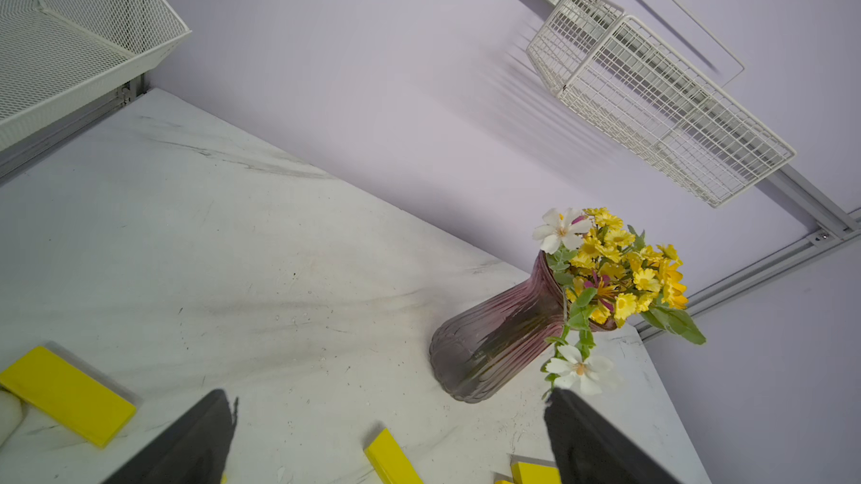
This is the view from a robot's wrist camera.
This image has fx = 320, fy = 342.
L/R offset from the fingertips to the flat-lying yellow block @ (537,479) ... 183 millimetres to the right
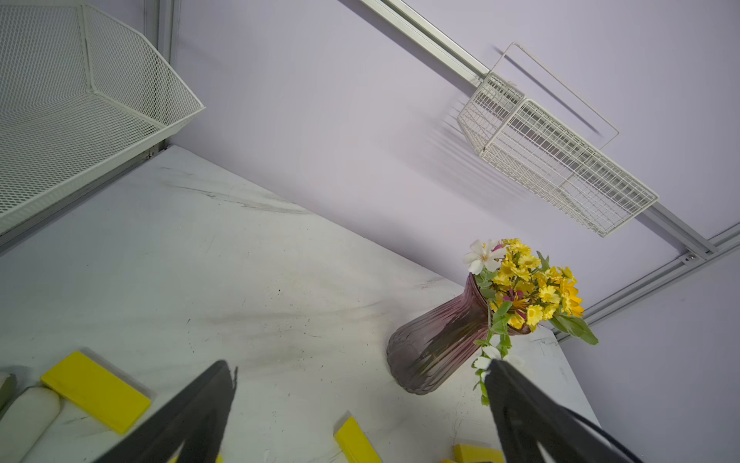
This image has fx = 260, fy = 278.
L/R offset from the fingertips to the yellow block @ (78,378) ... 282 millimetres to the left
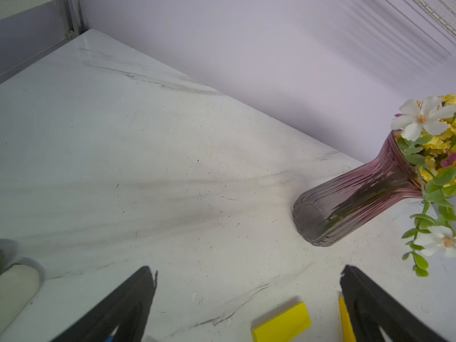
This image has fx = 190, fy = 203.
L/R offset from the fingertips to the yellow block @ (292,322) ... 61 millimetres to the right
